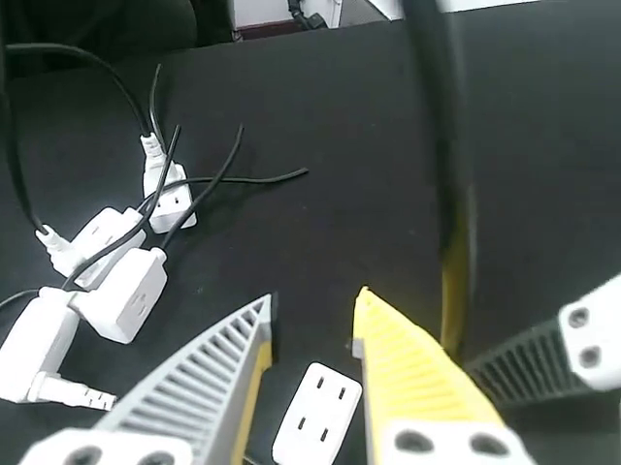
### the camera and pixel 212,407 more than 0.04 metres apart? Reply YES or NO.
YES

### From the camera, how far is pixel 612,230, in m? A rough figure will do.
Somewhere near 0.32 metres.

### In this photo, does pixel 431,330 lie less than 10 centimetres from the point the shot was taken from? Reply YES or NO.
NO

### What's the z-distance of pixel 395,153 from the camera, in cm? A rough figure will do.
Pixel 395,153 sits about 36 centimetres away.

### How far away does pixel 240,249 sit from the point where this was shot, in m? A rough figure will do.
Roughly 0.29 metres.

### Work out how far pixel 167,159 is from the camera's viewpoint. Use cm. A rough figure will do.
Maybe 29 centimetres.

